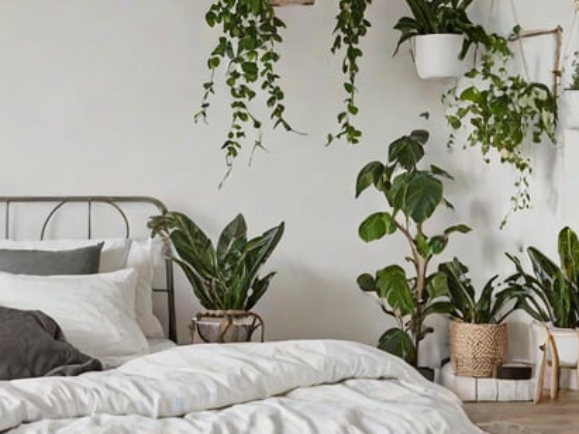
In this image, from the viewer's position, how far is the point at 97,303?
16.4 feet

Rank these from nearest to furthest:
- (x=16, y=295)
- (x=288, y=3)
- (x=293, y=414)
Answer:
(x=293, y=414) → (x=16, y=295) → (x=288, y=3)

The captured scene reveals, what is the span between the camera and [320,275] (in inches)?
260

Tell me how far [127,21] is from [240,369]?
293 cm

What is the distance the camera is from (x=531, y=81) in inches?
253

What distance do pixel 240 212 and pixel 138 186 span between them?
0.55 m

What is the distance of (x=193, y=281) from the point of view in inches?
231

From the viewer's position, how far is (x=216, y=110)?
6388 mm

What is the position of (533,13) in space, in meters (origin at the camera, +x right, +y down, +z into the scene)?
(1.26, -1.05, 6.41)

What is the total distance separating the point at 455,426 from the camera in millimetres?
3664

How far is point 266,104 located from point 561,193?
1.55m

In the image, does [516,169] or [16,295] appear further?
[516,169]

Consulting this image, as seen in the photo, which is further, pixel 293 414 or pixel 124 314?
pixel 124 314

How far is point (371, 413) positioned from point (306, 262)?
9.69ft

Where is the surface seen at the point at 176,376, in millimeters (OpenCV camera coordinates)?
(-335, 475, 3699)

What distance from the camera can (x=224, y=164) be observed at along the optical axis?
641cm

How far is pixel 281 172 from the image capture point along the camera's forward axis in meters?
6.52

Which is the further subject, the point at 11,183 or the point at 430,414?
the point at 11,183

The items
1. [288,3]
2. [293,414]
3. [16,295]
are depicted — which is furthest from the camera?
[288,3]

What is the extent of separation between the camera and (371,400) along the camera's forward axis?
3739 mm

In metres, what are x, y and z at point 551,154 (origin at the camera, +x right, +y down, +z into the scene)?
(1.33, -0.32, 6.31)

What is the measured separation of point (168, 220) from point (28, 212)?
71 cm

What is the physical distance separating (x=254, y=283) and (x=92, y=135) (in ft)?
3.66
